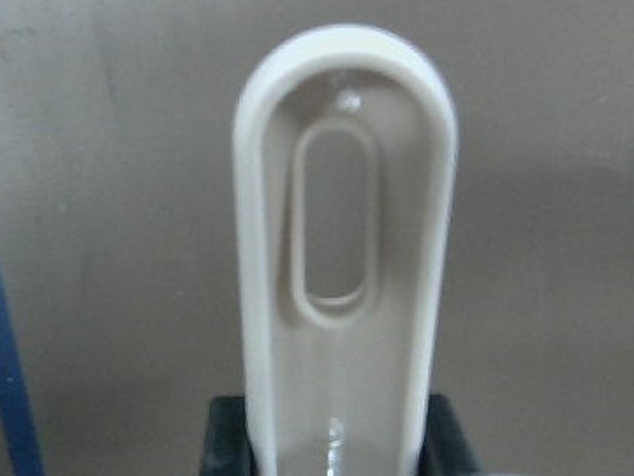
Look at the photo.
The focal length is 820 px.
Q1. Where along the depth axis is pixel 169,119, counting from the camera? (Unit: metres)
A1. 0.235m

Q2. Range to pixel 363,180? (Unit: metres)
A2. 0.239m

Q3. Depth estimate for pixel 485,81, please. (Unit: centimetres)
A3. 23.4cm

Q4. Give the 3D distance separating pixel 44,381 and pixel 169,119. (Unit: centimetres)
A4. 9.0cm

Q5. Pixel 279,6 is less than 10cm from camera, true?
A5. no

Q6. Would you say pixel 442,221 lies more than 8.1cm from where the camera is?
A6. yes

